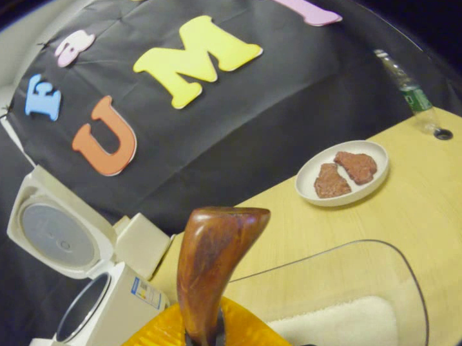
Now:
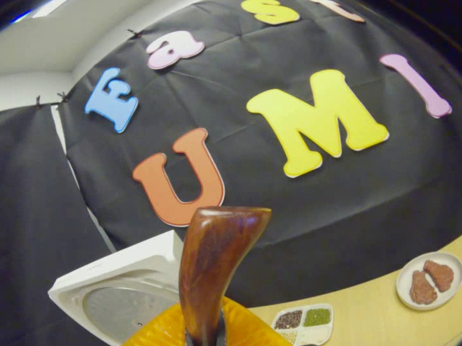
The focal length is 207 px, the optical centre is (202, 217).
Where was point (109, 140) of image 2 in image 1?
[50, 128]
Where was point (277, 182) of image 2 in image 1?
[171, 116]
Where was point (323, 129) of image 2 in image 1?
[197, 64]
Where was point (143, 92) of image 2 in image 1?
[61, 85]
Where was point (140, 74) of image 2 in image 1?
[56, 72]
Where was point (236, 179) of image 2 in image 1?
[141, 123]
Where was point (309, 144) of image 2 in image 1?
[187, 79]
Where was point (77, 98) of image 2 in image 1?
[17, 106]
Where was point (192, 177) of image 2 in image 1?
[110, 133]
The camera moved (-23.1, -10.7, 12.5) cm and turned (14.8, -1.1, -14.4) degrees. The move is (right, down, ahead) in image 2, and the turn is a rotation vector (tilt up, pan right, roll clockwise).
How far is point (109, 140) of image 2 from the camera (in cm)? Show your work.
In image 1: (50, 128)
Lens distortion: too large to triangulate
Estimated depth ~ 74.7 cm
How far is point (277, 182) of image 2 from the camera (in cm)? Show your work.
In image 1: (171, 116)
Lens distortion: too large to triangulate
Estimated depth ~ 54.9 cm
